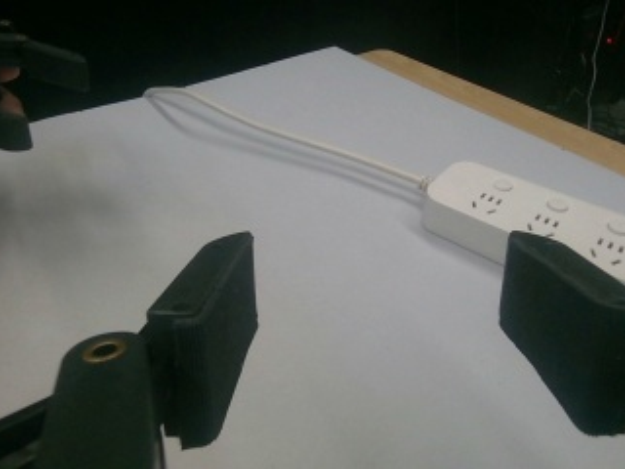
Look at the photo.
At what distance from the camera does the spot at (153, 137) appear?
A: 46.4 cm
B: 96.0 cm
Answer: A
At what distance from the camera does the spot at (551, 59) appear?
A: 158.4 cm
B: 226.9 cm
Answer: A
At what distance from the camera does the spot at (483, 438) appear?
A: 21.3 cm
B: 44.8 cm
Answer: A
